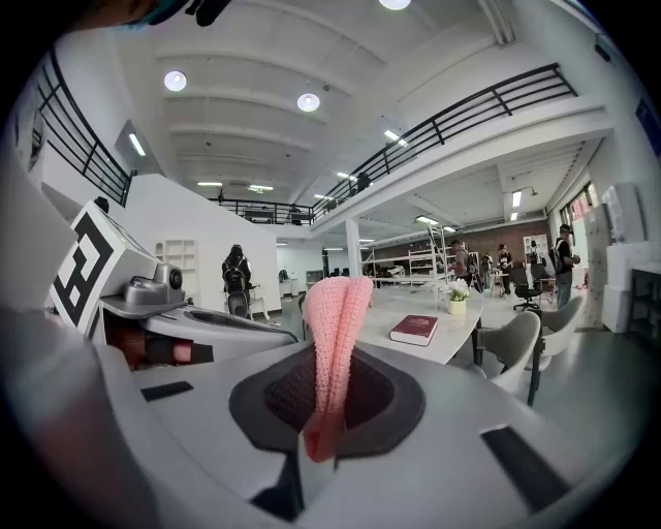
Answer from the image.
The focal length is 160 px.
(1) how far away is the point at [369, 119] from the point at [383, 149]
In m, please. No need to be exact. Return JSON.
Solution: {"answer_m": 1.3}
(2) how far away is the point at [357, 220] from the point at [265, 208]
In m, please. No need to be exact. Return JSON.
Solution: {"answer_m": 3.4}
(3) how far away is the point at [342, 163] from the point at [243, 208]
In m, please. No need to be exact. Return JSON.
Solution: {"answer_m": 3.7}
(4) Does the point at [342, 163] appear closer to the camera than the point at [383, 149] in this picture? Return JSON.
Solution: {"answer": false}
(5) Tell me the distance from the viewpoint to the point at [200, 175]. In m, please. No need to be exact. Return JSON.
Solution: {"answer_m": 4.2}
